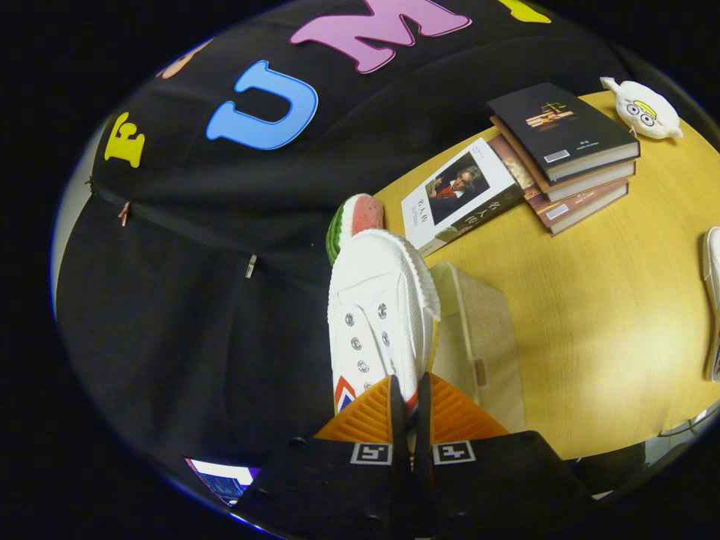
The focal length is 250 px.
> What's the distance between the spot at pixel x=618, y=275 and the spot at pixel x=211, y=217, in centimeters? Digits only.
127.6
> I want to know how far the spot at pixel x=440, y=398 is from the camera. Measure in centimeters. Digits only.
10.0
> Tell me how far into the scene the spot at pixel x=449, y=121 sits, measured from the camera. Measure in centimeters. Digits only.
57.1
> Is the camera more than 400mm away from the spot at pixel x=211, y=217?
yes
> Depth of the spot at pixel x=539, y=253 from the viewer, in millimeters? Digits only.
313
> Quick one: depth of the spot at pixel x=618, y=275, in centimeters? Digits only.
19.5
